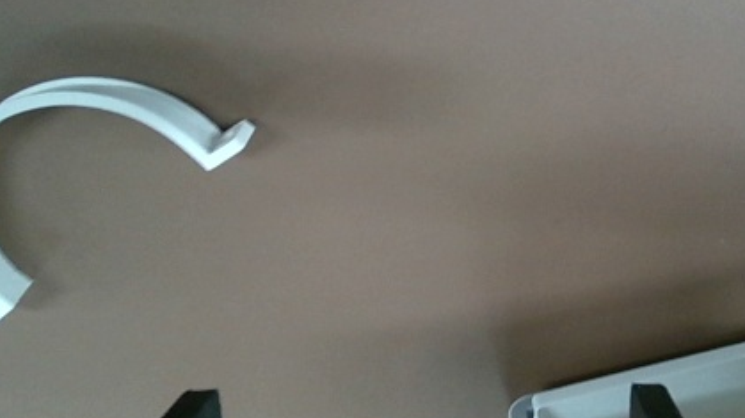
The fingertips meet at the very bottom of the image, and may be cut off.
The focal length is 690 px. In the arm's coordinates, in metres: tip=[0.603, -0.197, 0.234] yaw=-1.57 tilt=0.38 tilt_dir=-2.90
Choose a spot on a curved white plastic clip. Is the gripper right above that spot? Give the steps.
Curved white plastic clip: pixel (2, 118)
Where the gripper would land: (410, 63)
Error right in the image ≈ -0.211 m
Error up in the image ≈ -0.012 m
Image right, in the arm's axes = (cos(yaw), sin(yaw)) = (cos(-1.57), sin(-1.57)) = (0.001, -1.000)
Image up, in the arm's axes = (-sin(yaw), cos(yaw)) = (1.000, 0.001)
Move = error right · image right + error up · image up = -0.211 · (0.001, -1.000) + (-0.012) · (1.000, 0.001) = (-0.012, 0.211) m
Goal = tip + move = (0.603, -0.197) + (-0.012, 0.211) = (0.591, 0.014) m
Length of the move = √((-0.012)² + 0.211²) = 0.211 m
Lined up (within 0.02 m)? 0.211 ≥ 0.02, so no
